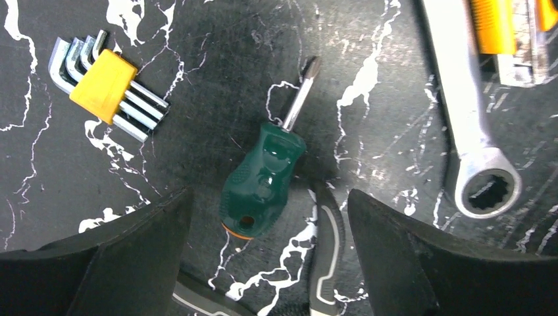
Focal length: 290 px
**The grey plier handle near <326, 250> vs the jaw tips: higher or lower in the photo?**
Lower.

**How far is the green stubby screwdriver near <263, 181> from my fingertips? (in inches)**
0.6 in.

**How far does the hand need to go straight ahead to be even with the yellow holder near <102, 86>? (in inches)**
1.5 in.

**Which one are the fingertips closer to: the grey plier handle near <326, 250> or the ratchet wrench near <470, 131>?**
The grey plier handle.

